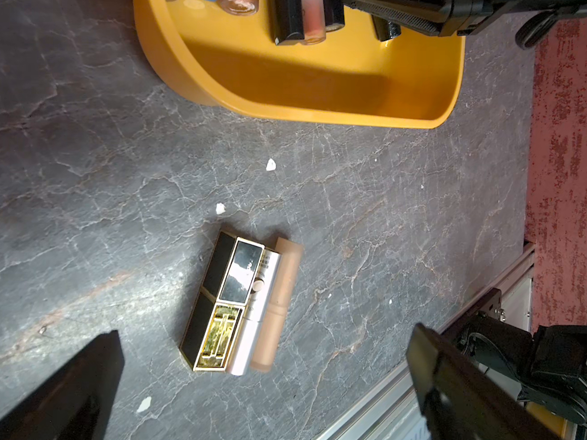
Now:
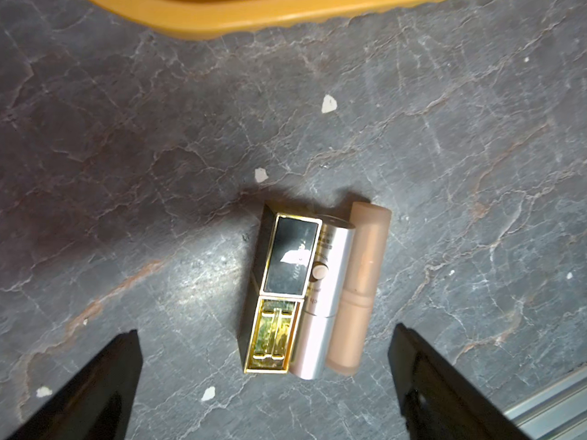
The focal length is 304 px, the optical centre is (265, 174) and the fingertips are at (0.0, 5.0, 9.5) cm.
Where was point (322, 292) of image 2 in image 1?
[257, 301]
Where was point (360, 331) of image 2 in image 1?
[276, 337]
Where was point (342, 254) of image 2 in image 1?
[273, 273]
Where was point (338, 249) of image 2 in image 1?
[271, 268]
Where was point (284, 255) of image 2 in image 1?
[237, 270]
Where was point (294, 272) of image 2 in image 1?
[241, 284]
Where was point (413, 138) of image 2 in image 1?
[316, 197]
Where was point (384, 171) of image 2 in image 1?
[297, 217]
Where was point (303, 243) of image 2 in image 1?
[251, 262]
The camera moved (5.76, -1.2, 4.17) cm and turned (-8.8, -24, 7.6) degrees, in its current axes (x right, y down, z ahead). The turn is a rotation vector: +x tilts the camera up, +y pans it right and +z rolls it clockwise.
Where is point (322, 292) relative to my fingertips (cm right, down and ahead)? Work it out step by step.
Same point in image 1: (257, 301)
Lens distortion: small
Corrected for the turn = (257, 301) rotated by (8.8, 24, -7.6) degrees = (403, 249)
Parallax in x = 403 - 322 = 81 px
Pixels from centre = 403 - 265 = 138 px
Depth = (focal length · move right - pixels from centre · move ahead) / parallax = (304 · 5.76 - 138 · 4.17) / 81 = (1751.04 - 575.46) / 81 = 1175.58 / 81 = 14.5 cm
Right of the camera ≈ 2.8 cm
Down from the camera ≈ 5.3 cm
Offset = (right, down, depth) - fingertips = (2.8, 5.3, 14.5) - (0.0, 5.0, 9.5) = (2.8, 0.3, 5.0) cm
Between the fingers? no
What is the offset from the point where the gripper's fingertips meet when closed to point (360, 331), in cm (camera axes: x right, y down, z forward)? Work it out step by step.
Same point in image 1: (276, 337)
Lens distortion: small
Corrected for the turn = (276, 337) rotated by (8.8, 24, -7.6) degrees = (429, 285)
Parallax in x = 429 - 360 = 69 px
Pixels from centre = 429 - 265 = 164 px
Depth = (focal length · move right - pixels from centre · move ahead) / parallax = (304 · 5.76 - 164 · 4.17) / 69 = (1751.04 - 683.88) / 69 = 1067.16 / 69 = 15.5 cm
Right of the camera ≈ 4.9 cm
Down from the camera ≈ 7.5 cm
Offset = (right, down, depth) - fingertips = (4.9, 7.5, 15.5) - (0.0, 5.0, 9.5) = (4.9, 2.5, 6.0) cm
Between the fingers? no
